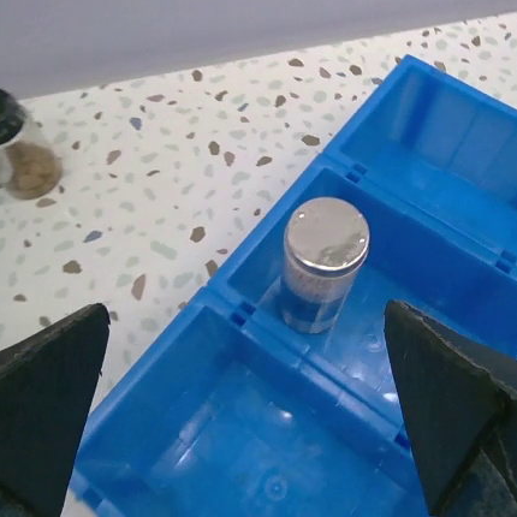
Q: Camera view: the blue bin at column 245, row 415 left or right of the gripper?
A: left
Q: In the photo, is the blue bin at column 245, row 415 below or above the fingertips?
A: below
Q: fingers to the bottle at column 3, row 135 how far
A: 39.0 centimeters
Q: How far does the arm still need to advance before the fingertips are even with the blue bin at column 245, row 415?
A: 7.1 centimeters
